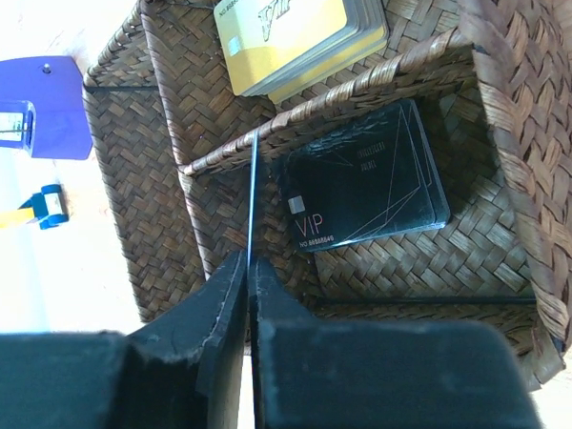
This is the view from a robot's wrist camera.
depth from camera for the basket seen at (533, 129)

approximately 11.2 centimeters

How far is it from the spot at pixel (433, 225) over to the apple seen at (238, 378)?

not in frame

